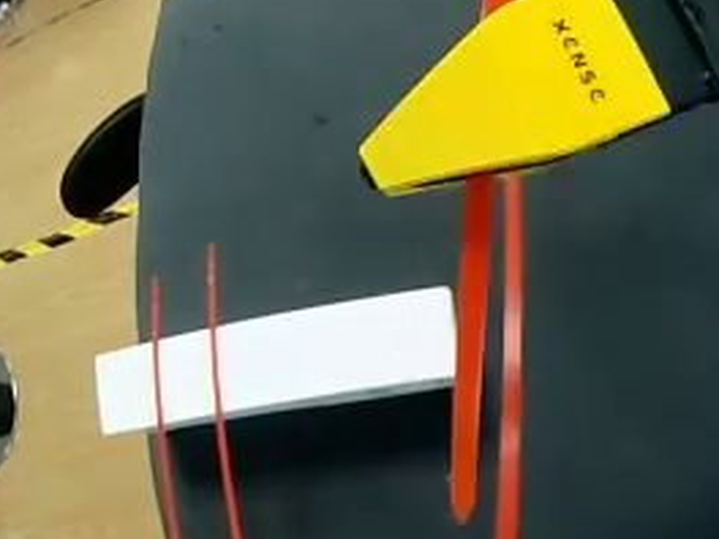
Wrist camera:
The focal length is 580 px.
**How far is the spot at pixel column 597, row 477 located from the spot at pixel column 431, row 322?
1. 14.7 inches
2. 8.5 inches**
2. 8.5 inches

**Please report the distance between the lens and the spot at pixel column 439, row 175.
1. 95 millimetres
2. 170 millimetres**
1. 95 millimetres

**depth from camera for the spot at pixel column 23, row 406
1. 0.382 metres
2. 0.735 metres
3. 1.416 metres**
3. 1.416 metres

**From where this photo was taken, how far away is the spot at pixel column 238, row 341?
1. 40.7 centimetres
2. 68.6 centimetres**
1. 40.7 centimetres

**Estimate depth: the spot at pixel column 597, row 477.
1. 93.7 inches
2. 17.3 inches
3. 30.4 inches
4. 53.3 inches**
2. 17.3 inches

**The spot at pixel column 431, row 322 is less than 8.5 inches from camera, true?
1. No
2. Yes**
1. No

